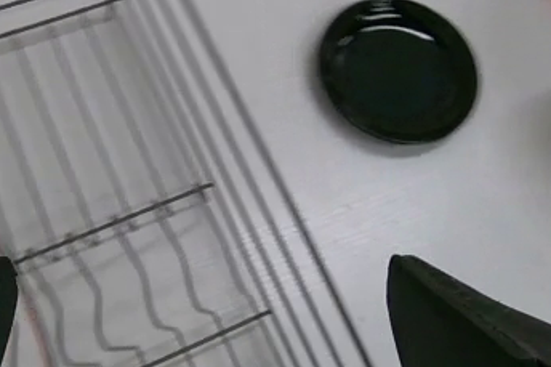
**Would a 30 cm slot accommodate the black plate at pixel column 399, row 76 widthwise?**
yes

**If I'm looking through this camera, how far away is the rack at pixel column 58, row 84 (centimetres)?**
53.4 cm

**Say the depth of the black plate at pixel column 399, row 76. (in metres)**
0.567 m

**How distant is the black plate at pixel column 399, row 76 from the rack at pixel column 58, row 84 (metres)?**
0.302 m

